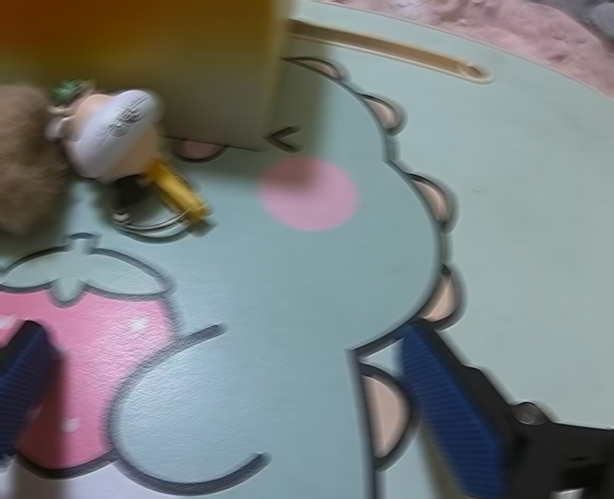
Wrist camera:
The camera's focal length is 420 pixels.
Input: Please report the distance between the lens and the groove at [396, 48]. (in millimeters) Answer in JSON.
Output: {"result_mm": 229}
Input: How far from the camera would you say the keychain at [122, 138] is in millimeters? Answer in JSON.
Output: {"result_mm": 118}
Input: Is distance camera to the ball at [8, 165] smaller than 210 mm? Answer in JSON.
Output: {"result": true}
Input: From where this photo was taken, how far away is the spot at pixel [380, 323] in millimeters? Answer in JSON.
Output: {"result_mm": 130}
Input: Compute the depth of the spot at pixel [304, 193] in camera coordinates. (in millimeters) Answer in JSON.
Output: {"result_mm": 155}
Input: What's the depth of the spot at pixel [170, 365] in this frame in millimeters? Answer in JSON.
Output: {"result_mm": 111}
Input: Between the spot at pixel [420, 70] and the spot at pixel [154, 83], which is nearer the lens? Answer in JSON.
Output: {"result": "spot at pixel [154, 83]"}
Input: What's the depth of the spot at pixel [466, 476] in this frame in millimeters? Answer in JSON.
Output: {"result_mm": 77}
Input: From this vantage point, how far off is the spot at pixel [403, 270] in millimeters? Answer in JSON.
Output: {"result_mm": 142}
